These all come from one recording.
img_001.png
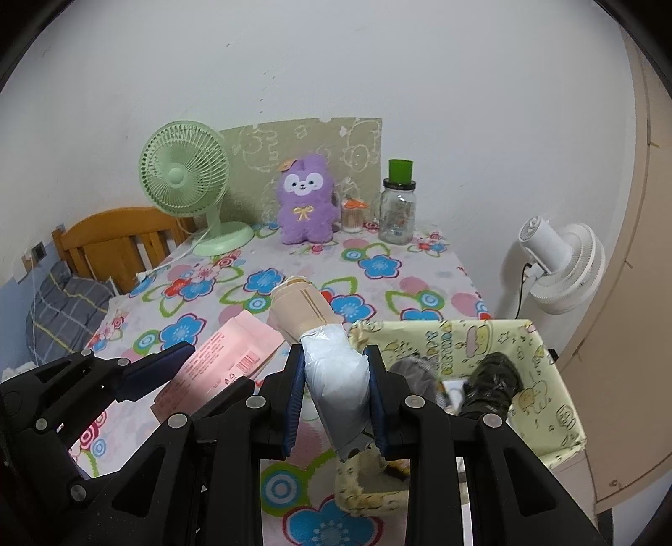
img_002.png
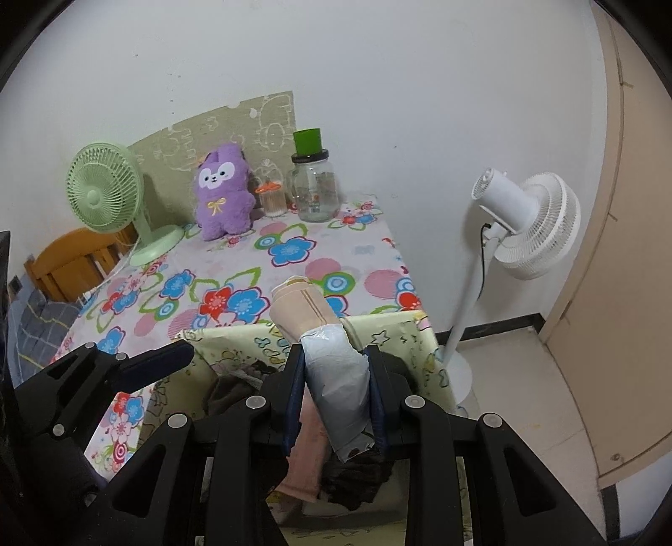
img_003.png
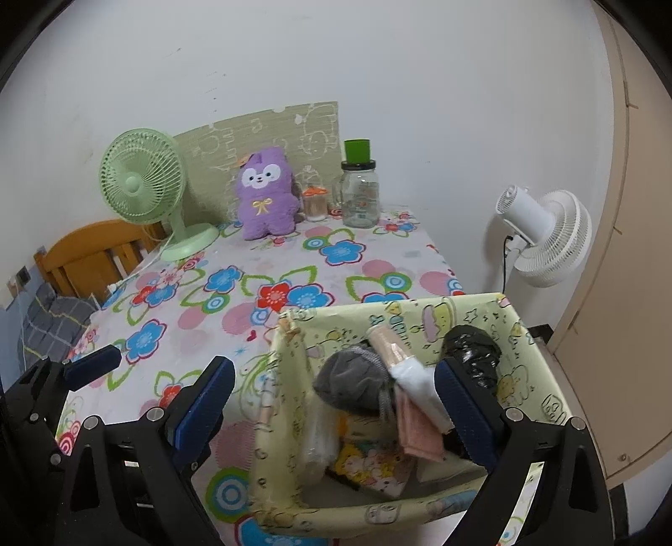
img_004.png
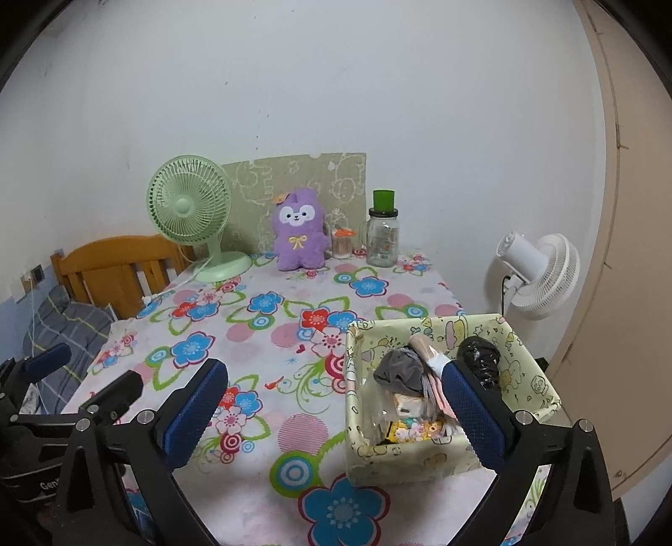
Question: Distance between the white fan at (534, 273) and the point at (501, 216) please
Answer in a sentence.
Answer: Taking depth into account, the white fan at (534, 273) and the point at (501, 216) are 228 mm apart.

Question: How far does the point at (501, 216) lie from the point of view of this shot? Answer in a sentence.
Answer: In this image, the depth of the point at (501, 216) is roughly 710 mm.

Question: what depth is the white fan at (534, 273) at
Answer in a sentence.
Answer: In camera coordinates, the white fan at (534, 273) has a depth of 595 mm.

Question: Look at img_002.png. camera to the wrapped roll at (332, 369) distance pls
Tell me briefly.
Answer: The depth of the wrapped roll at (332, 369) is 107 mm.

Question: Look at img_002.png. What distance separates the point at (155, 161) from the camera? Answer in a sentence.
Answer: Relative to the camera, the point at (155, 161) sits at a depth of 515 mm.

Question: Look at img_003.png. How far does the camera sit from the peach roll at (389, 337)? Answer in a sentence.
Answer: The peach roll at (389, 337) has a depth from the camera of 185 mm.

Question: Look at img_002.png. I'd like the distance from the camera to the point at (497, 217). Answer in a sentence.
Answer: The point at (497, 217) has a depth from the camera of 503 mm.

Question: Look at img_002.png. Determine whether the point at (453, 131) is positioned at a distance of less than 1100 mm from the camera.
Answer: Yes

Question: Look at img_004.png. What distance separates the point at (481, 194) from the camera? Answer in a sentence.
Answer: The distance from the camera to the point at (481, 194) is 681 mm.

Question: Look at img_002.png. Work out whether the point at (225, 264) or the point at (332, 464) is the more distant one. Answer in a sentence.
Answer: Given the point at (225, 264) and the point at (332, 464), the farther one from the lens is the point at (225, 264).

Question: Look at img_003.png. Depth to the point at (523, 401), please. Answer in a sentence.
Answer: Relative to the camera, the point at (523, 401) sits at a depth of 145 mm.

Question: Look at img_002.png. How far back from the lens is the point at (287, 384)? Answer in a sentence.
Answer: The range from the camera to the point at (287, 384) is 90 mm.

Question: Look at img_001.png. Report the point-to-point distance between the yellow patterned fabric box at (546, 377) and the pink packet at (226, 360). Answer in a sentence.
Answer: The 3D distance between the yellow patterned fabric box at (546, 377) and the pink packet at (226, 360) comes to 264 mm.

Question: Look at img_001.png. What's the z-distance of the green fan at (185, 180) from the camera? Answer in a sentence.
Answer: The range from the camera to the green fan at (185, 180) is 422 mm.

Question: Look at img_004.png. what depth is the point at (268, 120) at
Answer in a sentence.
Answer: The point at (268, 120) has a depth from the camera of 594 mm.

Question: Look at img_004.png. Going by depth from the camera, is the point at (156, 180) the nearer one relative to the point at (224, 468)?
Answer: No

